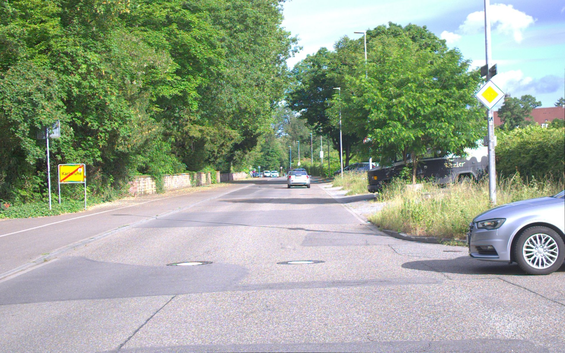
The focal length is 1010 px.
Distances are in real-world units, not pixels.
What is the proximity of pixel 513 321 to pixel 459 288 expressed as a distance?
2502mm

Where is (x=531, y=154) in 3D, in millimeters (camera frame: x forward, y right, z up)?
(39735, 9890, 724)

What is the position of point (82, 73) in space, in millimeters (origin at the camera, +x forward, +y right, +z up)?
(43311, -8521, 4247)

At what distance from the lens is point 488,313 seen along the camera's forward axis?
9.51 m

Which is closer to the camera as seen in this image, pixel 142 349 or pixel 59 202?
pixel 142 349

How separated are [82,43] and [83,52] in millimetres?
702

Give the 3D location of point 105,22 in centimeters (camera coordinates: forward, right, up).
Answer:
(4495, -780, 665)

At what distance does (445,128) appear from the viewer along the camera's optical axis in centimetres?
3741

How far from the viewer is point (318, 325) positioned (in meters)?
9.05

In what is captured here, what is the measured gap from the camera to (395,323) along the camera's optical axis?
9004 millimetres

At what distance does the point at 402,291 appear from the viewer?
11.4 metres

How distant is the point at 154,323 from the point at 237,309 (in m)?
1.13

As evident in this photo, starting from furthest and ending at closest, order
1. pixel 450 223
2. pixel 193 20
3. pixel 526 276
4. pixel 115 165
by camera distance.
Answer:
1. pixel 193 20
2. pixel 115 165
3. pixel 450 223
4. pixel 526 276

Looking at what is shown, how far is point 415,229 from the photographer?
21.5 m

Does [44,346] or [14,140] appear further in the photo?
[14,140]

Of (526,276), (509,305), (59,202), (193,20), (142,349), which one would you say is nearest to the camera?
(142,349)

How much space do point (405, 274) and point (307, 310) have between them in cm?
365

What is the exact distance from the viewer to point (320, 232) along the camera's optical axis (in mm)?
23397

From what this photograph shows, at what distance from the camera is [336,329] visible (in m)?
8.79

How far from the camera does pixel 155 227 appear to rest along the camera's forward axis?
26.8m

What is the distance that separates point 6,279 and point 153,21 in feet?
136

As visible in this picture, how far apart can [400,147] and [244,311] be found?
30.7m

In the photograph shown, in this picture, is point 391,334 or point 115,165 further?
point 115,165
